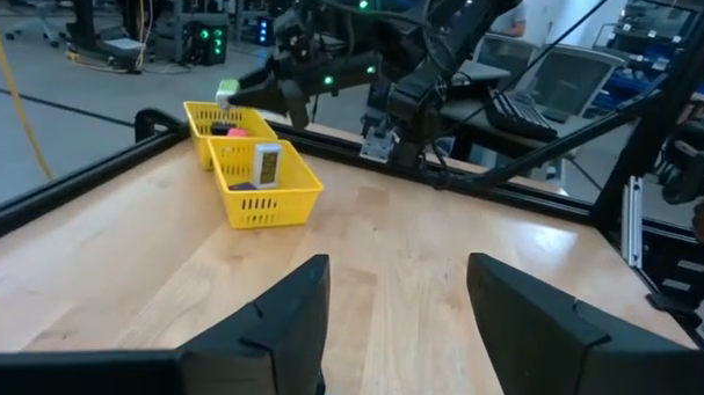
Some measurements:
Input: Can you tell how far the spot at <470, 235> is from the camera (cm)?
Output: 53 cm
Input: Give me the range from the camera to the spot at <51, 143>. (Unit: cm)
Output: 230 cm
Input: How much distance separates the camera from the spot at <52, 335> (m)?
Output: 0.28 m
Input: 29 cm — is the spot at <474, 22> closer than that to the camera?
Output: No
